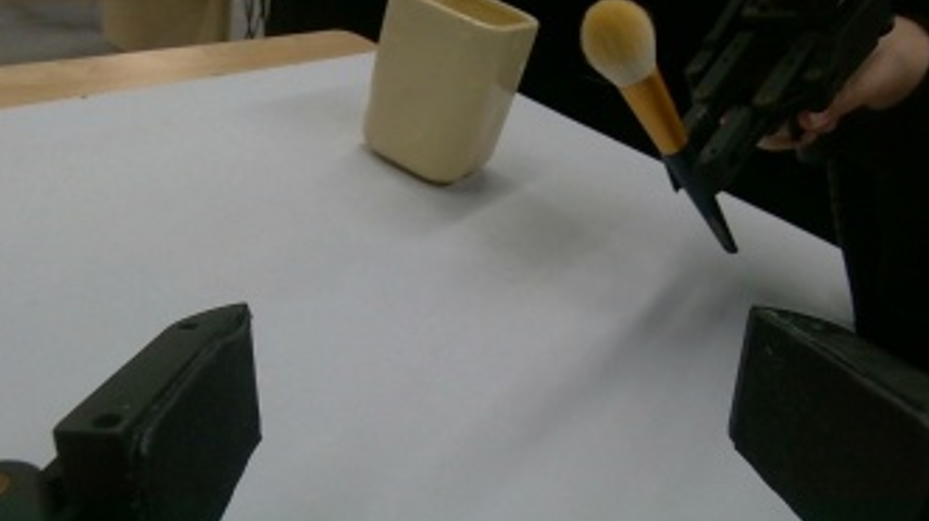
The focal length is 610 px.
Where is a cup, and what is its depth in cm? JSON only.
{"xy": [457, 38], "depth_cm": 36.8}
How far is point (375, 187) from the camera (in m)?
0.405
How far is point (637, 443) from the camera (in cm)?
29.2
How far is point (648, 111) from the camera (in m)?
0.256
